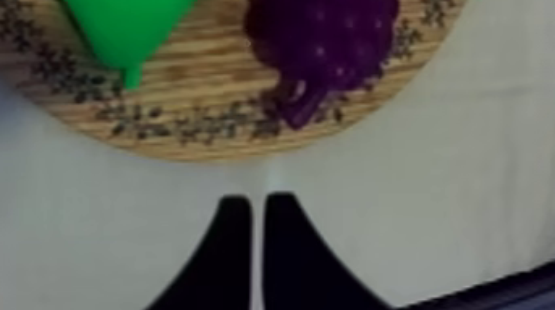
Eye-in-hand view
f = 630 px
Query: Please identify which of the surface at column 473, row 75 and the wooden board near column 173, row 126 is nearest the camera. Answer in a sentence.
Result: Of the surface at column 473, row 75 and the wooden board near column 173, row 126, the lower depth value goes to the wooden board near column 173, row 126.
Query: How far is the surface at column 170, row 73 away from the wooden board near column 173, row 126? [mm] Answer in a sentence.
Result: The straight-line distance between the surface at column 170, row 73 and the wooden board near column 173, row 126 is 30 mm.
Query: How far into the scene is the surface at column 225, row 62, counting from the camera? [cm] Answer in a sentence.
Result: Looking through the camera, the surface at column 225, row 62 is about 35.2 cm away.
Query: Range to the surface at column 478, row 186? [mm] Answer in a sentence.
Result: The distance from the camera to the surface at column 478, row 186 is 438 mm.
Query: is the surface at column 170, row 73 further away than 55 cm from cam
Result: No
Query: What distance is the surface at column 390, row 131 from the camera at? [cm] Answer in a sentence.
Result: The camera sees the surface at column 390, row 131 at a depth of 40.0 cm.
